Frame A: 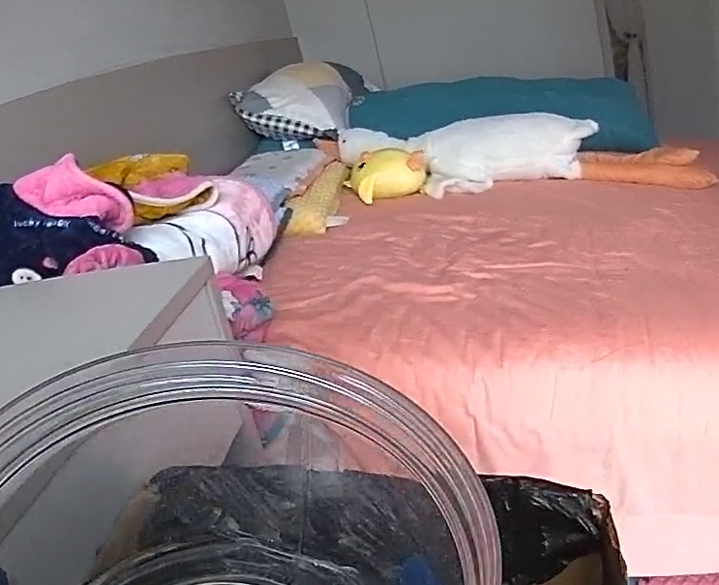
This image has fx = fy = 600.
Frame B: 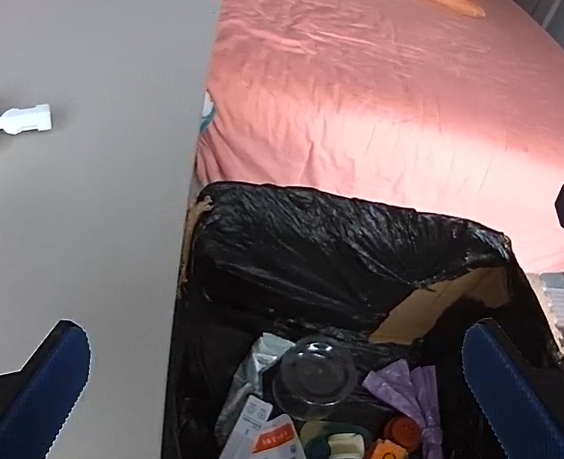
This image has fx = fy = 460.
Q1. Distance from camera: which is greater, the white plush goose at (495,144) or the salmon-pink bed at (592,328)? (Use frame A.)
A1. The white plush goose

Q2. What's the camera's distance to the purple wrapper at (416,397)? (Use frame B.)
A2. 50.8 cm

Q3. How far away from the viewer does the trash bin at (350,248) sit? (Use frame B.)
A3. 43.9 cm

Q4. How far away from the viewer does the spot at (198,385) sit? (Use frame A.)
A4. 12.5 cm

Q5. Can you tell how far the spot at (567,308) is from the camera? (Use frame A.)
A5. 96.9 cm

